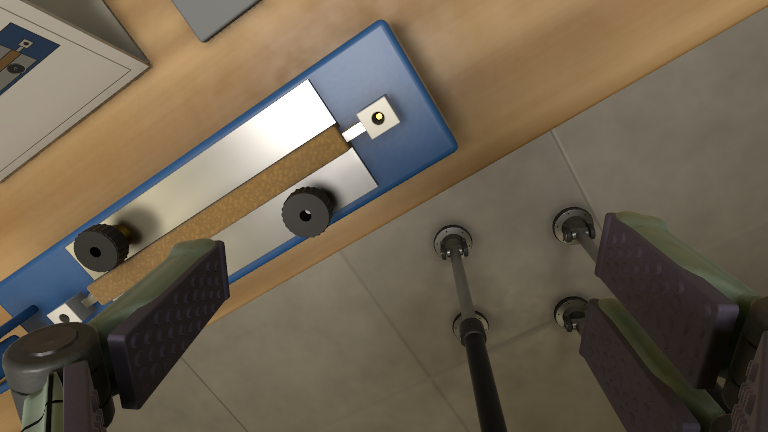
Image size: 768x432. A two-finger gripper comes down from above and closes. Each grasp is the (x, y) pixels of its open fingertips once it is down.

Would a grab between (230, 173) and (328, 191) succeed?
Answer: No

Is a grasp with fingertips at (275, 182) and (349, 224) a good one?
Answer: Yes

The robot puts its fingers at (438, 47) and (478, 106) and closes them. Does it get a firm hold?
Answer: No

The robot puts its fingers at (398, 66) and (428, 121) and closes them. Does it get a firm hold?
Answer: No

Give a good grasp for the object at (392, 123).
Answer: [[349, 134], [410, 94]]

